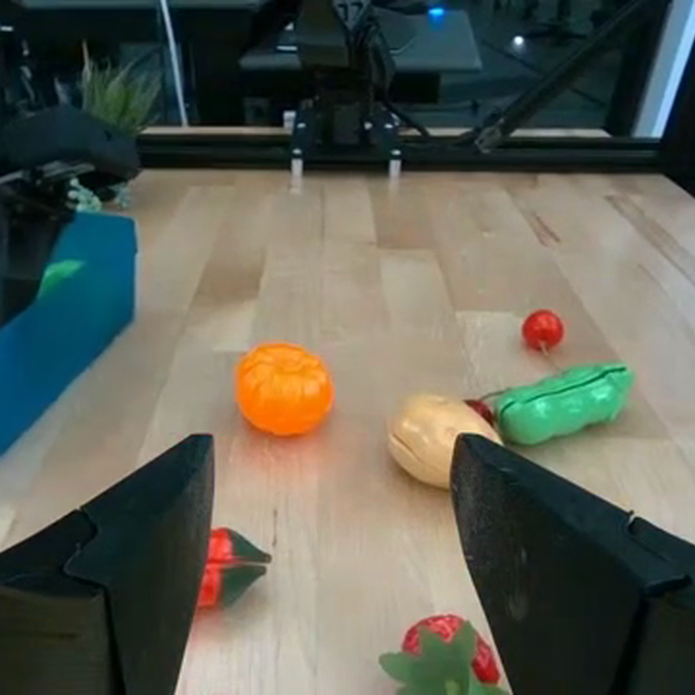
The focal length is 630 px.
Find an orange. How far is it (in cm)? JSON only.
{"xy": [284, 387], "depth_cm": 31.5}
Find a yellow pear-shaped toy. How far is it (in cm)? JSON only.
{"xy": [435, 417], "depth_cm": 29.3}
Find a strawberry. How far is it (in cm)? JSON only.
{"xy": [443, 663], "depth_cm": 20.5}
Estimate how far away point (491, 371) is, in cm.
38.2
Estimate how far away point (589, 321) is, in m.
0.428
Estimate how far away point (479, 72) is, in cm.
90.6
